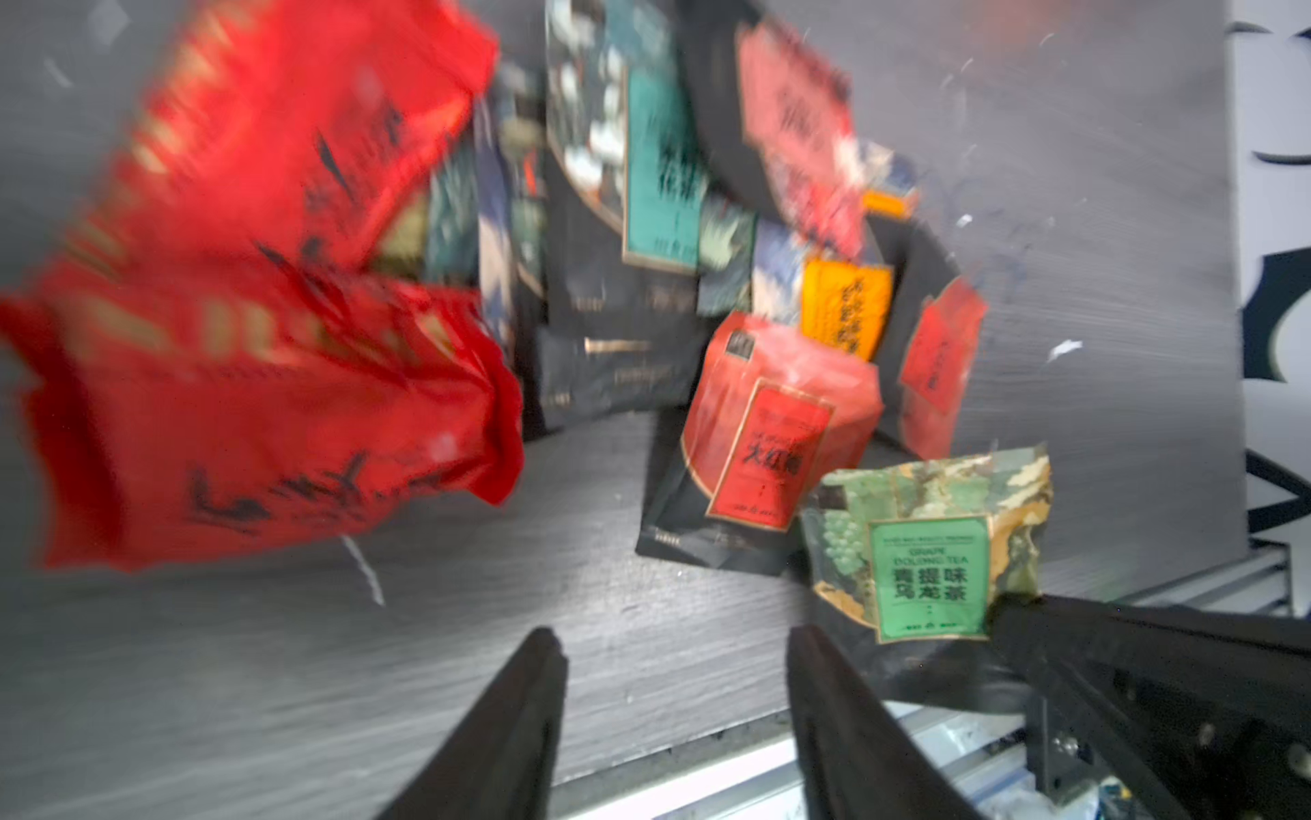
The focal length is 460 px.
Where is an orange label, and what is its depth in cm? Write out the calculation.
Location: (785, 422)
Edges: (747, 524), (798, 392)
Size in the image = sqrt((798 - 747)^2 + (524 - 392)^2) = 142 px
True size: about 4.9 cm
Distance from the camera = focal length * true size / size in the image = 460 * 4.9 / 142 = 15.9 cm
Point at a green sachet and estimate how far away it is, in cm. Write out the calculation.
Location: (922, 542)
Edges: (922, 462), (944, 638)
Size in the image = sqrt((944 - 922)^2 + (638 - 462)^2) = 177 px
True size: about 5.7 cm
Distance from the camera = focal length * true size / size in the image = 460 * 5.7 / 177 = 14.8 cm
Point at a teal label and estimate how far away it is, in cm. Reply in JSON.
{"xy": [666, 175], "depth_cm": 13.1}
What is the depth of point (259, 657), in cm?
11.7
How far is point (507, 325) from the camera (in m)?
0.119
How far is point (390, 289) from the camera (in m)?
0.103
